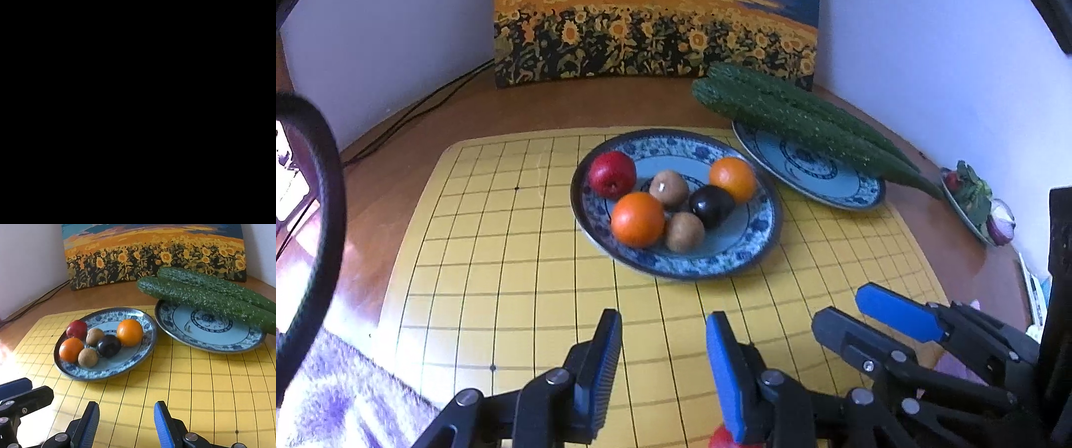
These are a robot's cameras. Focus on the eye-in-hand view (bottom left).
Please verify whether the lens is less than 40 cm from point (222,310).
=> Yes.
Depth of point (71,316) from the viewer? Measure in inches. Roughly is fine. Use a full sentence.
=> The distance from the camera to point (71,316) is 13 in.
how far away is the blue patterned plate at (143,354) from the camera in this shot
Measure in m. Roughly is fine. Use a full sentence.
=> The blue patterned plate at (143,354) has a depth from the camera of 0.19 m.
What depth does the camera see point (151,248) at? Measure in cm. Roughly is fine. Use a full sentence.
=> From the lens, point (151,248) is about 38 cm away.
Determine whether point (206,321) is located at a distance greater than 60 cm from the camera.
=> No.
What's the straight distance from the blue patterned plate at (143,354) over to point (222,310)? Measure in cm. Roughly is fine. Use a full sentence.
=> A straight line from the blue patterned plate at (143,354) to point (222,310) would be 12 cm long.
